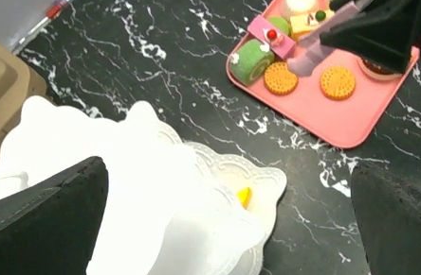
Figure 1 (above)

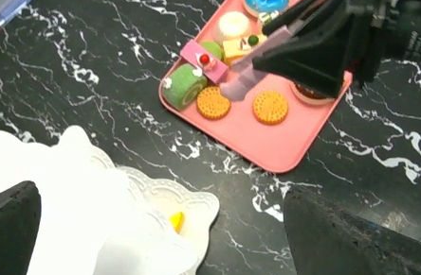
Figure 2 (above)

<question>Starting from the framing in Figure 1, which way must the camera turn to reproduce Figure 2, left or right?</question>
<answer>right</answer>
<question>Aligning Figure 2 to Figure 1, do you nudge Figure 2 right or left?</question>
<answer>right</answer>
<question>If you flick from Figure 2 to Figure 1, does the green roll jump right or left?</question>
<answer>right</answer>
